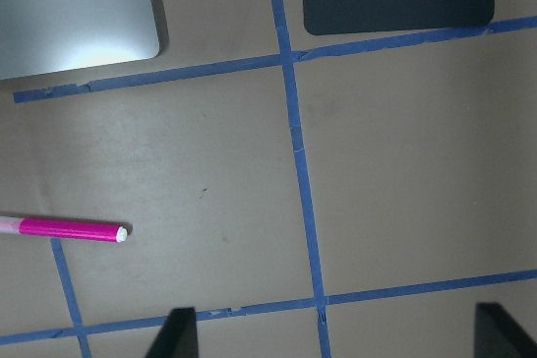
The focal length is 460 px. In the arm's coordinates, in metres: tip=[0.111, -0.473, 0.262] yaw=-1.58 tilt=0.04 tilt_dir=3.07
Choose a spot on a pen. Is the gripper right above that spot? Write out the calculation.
Pen: at (56, 227)
Where the gripper would land: (314, 171)
Error right in the picture ≈ -0.244 m
Error up in the picture ≈ -0.047 m
Picture right, in the arm's axes = (cos(yaw), sin(yaw)) = (cos(-1.58), sin(-1.58)) = (-0.009, -1.000)
Picture up, in the arm's axes = (-sin(yaw), cos(yaw)) = (1.000, -0.009)
Move = error right × picture right + error up × picture up = -0.244 × (-0.009, -1.000) + (-0.047) × (1.000, -0.009) = (-0.045, 0.244) m
New position = tip + move = (0.111, -0.473) + (-0.045, 0.244) = (0.066, -0.229) m
Length of the move = √((-0.045)² + 0.244²) = 0.248 m
Lined up (within 0.02 m)? 0.248 ≥ 0.02, so no
